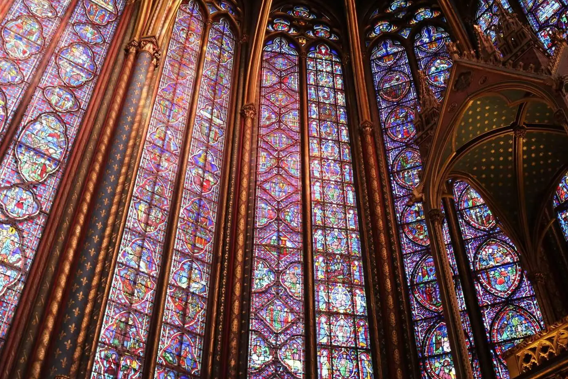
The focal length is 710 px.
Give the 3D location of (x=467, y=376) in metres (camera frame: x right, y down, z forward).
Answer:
(1.99, 2.02, 7.69)

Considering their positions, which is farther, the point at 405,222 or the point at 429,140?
the point at 405,222

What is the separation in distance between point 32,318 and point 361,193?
6.11m

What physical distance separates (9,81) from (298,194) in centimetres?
500

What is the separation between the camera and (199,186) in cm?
1152

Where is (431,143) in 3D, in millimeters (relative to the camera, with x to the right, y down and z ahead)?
(2016, -624, 9648)

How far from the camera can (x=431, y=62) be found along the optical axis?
46.3 ft

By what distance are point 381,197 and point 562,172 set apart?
323 cm

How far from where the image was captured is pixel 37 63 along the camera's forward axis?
35.9ft

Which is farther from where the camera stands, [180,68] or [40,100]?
[180,68]

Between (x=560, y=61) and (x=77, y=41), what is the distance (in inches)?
300

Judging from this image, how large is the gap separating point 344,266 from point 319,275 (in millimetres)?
479

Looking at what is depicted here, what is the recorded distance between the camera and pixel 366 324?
10.7m

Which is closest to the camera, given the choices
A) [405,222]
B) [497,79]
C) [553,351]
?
[553,351]

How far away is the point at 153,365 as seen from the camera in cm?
905

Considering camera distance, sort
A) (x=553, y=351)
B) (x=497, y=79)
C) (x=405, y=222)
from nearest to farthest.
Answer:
(x=553, y=351) → (x=497, y=79) → (x=405, y=222)

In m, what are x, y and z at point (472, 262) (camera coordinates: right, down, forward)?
(2.89, 1.11, 10.85)

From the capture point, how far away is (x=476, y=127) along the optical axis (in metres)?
9.65

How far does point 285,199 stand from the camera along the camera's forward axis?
39.8 feet

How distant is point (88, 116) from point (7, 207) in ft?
7.37

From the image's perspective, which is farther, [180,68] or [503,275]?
[180,68]

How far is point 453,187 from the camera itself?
1150 centimetres

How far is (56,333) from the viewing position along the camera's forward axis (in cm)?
824
